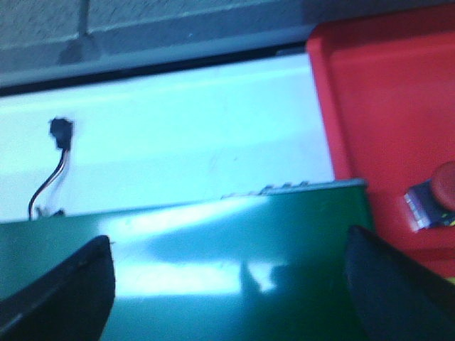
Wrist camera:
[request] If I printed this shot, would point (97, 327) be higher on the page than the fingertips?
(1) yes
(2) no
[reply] 2
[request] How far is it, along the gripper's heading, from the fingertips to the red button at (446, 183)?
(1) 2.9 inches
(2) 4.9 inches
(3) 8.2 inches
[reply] 2
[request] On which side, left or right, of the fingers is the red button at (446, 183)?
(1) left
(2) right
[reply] 2
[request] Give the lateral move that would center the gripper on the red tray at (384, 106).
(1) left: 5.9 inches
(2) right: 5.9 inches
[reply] 2
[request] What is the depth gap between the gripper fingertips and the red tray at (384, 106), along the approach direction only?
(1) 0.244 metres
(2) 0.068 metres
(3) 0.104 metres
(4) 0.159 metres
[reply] 1
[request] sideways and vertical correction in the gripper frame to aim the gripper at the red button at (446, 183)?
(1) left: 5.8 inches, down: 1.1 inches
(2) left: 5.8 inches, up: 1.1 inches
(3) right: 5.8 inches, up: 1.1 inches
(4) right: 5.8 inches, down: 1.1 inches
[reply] 4
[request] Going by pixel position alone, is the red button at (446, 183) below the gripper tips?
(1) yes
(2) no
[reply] 2
